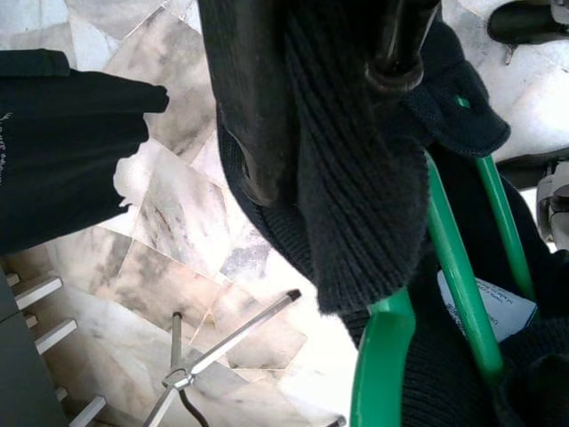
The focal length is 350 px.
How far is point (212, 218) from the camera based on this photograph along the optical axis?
987 millimetres

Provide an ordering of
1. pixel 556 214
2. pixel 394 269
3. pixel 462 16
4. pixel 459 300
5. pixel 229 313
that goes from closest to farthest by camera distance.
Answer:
pixel 394 269 → pixel 459 300 → pixel 556 214 → pixel 462 16 → pixel 229 313

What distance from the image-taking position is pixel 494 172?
0.496ft

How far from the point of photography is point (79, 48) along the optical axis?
96.4cm

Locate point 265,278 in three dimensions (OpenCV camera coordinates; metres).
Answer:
(-0.050, 0.169, 1.002)

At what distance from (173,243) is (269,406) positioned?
0.631m

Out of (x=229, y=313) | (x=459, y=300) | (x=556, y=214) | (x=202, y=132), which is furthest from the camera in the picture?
(x=229, y=313)

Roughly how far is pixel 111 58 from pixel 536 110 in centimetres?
100.3

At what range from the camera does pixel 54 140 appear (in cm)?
62.6

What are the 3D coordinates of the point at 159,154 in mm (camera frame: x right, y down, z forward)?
(-342, -179, 977)

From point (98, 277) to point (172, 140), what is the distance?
2.037ft

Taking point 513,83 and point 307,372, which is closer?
point 513,83

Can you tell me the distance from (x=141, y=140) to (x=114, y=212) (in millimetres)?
201

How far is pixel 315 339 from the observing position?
102.4 cm

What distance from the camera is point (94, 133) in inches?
27.90

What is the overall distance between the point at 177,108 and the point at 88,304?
85.5cm

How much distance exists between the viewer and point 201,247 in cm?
103.6

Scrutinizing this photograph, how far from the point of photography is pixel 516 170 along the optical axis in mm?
683

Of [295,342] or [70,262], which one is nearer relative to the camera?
[295,342]

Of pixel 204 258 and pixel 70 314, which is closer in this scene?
pixel 204 258

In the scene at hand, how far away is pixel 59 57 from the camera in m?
0.543

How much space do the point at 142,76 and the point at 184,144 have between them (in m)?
0.205

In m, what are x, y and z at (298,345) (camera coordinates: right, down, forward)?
(0.046, 0.377, 1.051)
